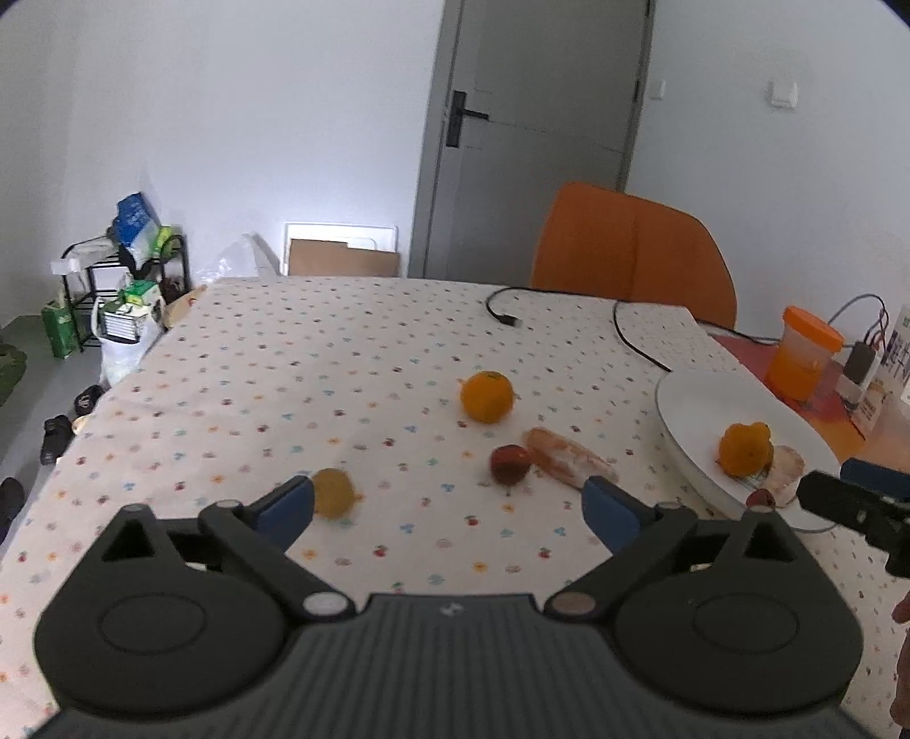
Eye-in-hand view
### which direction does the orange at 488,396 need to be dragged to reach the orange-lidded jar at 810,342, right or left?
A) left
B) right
B

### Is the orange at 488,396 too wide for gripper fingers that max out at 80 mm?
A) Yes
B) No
B

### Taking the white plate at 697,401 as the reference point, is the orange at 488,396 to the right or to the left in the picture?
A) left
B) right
A

